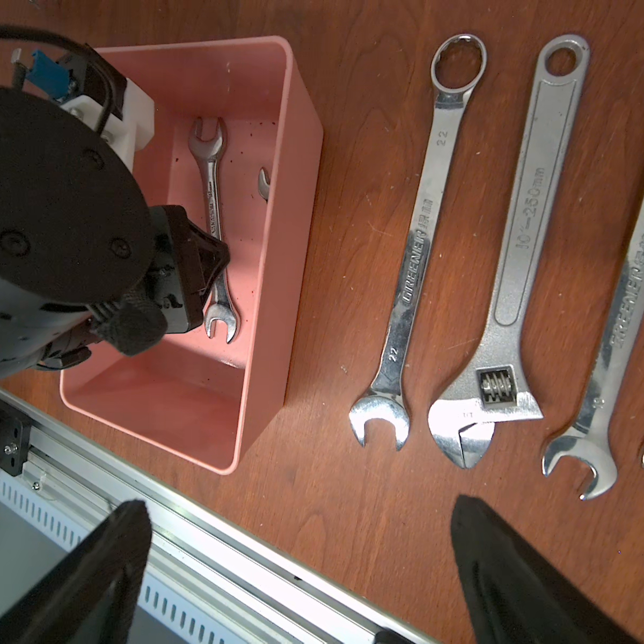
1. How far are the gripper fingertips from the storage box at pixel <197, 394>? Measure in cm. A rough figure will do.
23
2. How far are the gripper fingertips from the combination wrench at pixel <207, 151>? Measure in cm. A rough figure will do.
28
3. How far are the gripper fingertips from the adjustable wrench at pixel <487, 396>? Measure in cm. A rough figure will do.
18
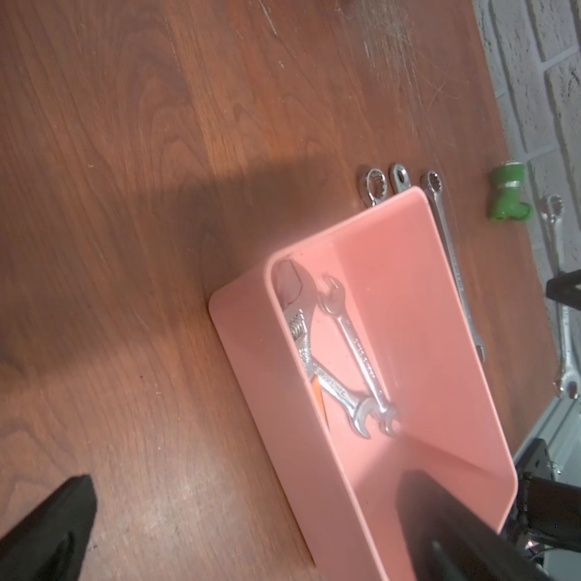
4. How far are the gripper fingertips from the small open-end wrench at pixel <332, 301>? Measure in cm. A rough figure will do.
20
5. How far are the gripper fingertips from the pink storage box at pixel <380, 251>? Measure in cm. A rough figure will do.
21
